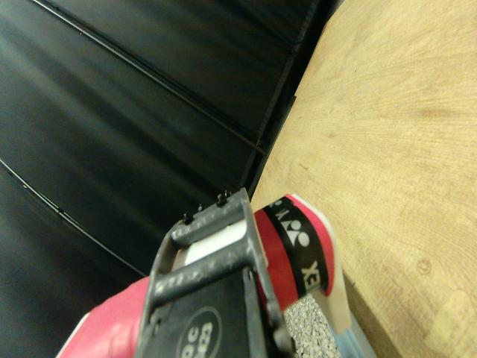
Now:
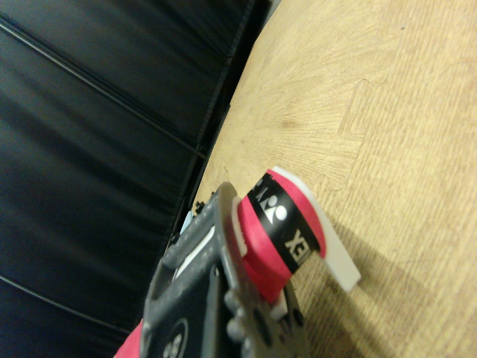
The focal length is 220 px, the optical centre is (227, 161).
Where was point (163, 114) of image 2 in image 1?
[224, 107]
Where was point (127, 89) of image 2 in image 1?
[189, 82]
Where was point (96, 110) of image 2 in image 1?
[160, 104]
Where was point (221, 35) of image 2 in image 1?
[288, 20]
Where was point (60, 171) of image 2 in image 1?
[128, 163]
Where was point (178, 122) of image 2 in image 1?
[238, 116]
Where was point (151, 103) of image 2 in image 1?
[212, 96]
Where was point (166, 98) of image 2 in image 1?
[227, 90]
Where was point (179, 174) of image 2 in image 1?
[237, 170]
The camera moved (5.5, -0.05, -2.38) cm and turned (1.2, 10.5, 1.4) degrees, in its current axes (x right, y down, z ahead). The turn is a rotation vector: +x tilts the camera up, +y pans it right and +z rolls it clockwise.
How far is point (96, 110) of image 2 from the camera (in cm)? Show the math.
Match in image 1: (160, 104)
Lens distortion: small
With the camera's turn undone = (160, 104) rotated by (-1.2, -10.5, -1.4) degrees = (112, 107)
Shift in x = 112 − 96 = 16 px
Pixels from centre = 112 − 227 = -115 px
Depth = (focal length × move right − pixels from centre × move ahead) ÷ shift = (220 × 5.5 − (-115) × (-2.38)) ÷ 16 = (1210 − 273.7) ÷ 16 = 936.3 ÷ 16 = 58.5 cm
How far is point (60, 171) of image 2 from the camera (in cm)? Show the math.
Match in image 1: (128, 163)
Lens distortion: small
With the camera's turn undone = (128, 163) rotated by (-1.2, -10.5, -1.4) degrees = (75, 171)
Shift in x = 75 − 60 = 15 px
Pixels from centre = 75 − 227 = -152 px
Depth = (focal length × move right − pixels from centre × move ahead) ÷ shift = (220 × 5.5 − (-152) × (-2.38)) ÷ 15 = (1210 − 361.76) ÷ 15 = 848.24 ÷ 15 = 56.5 cm
